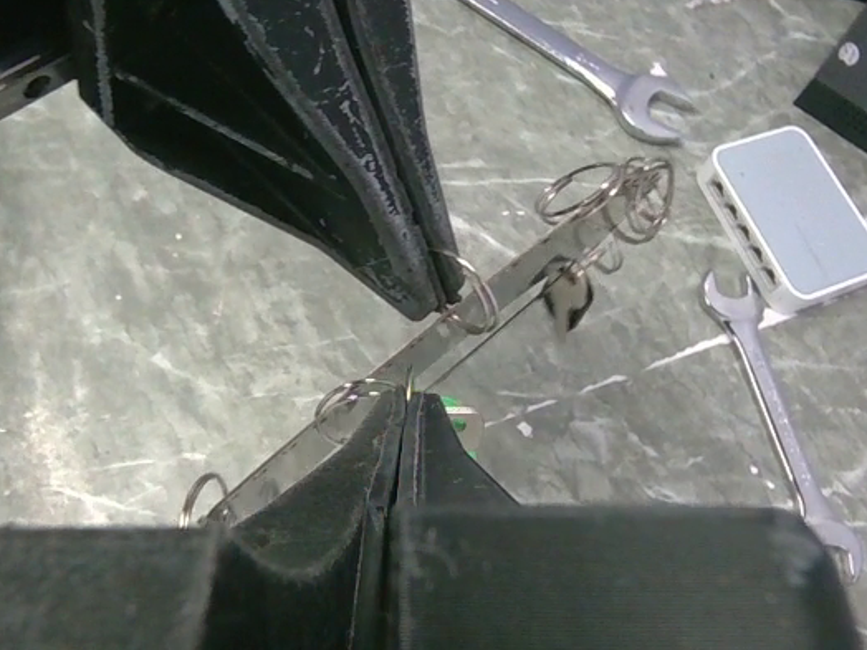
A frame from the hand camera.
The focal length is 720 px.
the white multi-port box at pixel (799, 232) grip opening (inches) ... 2.9
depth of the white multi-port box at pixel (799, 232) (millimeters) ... 405
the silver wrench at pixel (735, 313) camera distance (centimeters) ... 40.0
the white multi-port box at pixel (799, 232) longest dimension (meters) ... 0.106
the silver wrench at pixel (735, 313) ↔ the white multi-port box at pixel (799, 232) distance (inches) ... 2.4
